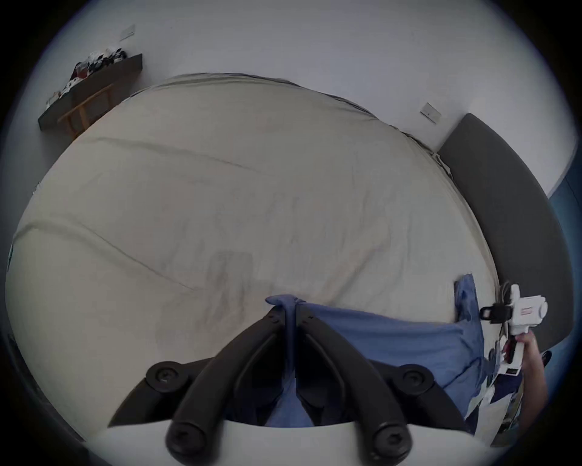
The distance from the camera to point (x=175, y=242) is 7.4 inches.
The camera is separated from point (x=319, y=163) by 13.7 inches.
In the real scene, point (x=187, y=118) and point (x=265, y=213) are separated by 15.0 inches, point to point.
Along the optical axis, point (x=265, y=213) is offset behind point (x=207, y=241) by 1.8 inches.
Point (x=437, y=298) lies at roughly 9.9 inches from the camera.
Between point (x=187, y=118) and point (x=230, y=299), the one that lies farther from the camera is point (x=187, y=118).
